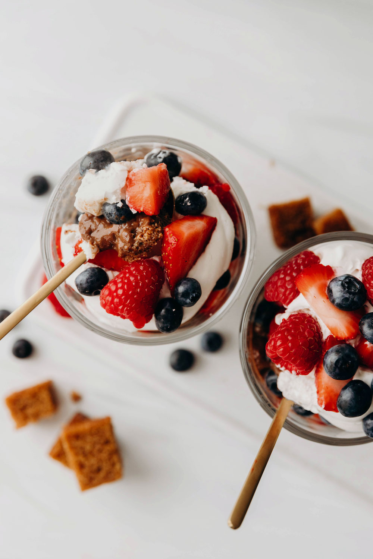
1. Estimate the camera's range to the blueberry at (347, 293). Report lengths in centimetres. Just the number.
24.6
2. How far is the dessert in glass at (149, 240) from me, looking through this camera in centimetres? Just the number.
25.2
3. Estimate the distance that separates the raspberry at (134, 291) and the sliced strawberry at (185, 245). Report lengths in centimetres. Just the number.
2.7
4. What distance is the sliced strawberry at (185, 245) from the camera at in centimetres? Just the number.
25.7
